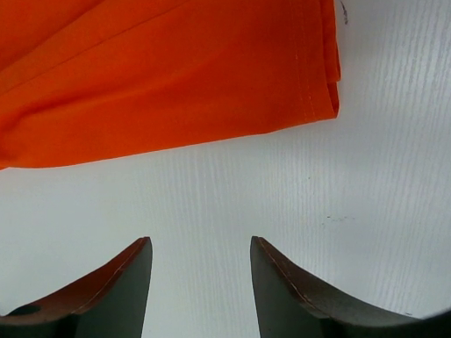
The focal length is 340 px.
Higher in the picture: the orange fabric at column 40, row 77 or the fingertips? the orange fabric at column 40, row 77
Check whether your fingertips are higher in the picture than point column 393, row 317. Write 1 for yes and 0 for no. 1
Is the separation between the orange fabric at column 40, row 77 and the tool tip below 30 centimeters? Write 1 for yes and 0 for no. 1
